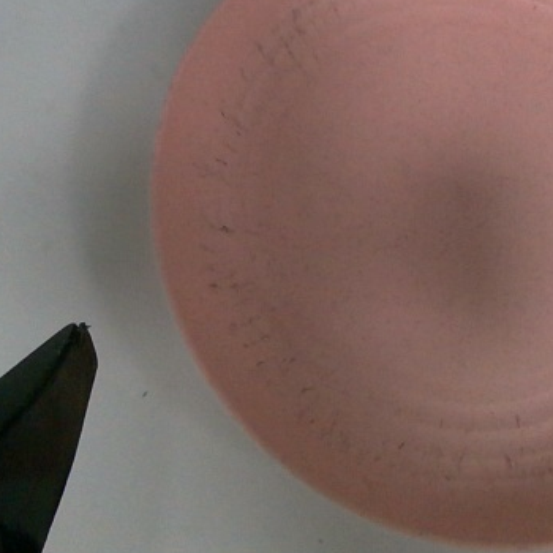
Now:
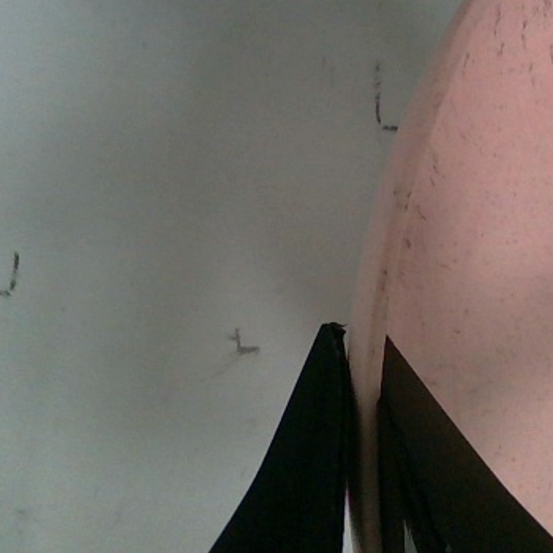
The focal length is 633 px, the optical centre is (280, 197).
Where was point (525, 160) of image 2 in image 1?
out of view
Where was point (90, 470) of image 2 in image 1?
[443, 363]
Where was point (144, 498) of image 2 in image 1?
[497, 388]
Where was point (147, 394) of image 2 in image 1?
[482, 291]
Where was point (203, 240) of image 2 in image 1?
[507, 149]
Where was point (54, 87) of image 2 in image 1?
[349, 30]
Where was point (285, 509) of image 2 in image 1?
on the gripper
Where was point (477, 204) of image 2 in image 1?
out of view
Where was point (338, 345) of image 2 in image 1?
on the gripper
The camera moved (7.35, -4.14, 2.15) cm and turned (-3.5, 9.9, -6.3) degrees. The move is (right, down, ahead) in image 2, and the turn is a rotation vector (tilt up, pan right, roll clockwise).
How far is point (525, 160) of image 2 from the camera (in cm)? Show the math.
Same point in image 1: out of view, so can't triangulate
Estimated depth ≈ 13.8 cm
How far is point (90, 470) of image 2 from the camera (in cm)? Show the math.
Same point in image 1: (443, 363)
Lens distortion: small
Corrected for the turn = (443, 363) rotated by (3.5, -9.9, 6.3) degrees = (313, 329)
Disparity in x = 313 - 90 = 223 px
Pixels from centre = 313 - 280 = 33 px
Depth = (focal length * move right - pixels from centre * move ahead) / disparity = (633 * 7.35 - 33 * 2.15) / 223 = (4652.55 - 70.95) / 223 = 4581.6 / 223 = 20.5 cm
